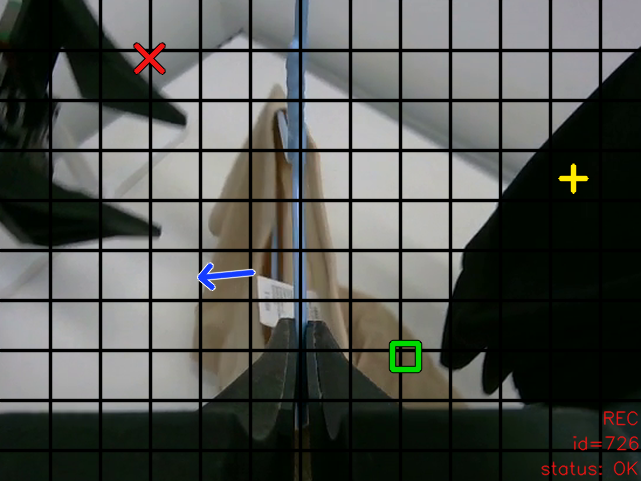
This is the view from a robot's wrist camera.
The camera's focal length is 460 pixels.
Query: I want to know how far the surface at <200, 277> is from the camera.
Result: 60.0 centimetres
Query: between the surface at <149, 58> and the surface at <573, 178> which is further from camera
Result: The surface at <149, 58>
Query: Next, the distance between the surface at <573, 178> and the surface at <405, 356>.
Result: 34.8 centimetres
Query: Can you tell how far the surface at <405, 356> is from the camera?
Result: 54.7 centimetres
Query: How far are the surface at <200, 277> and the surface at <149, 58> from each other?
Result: 51.2 centimetres
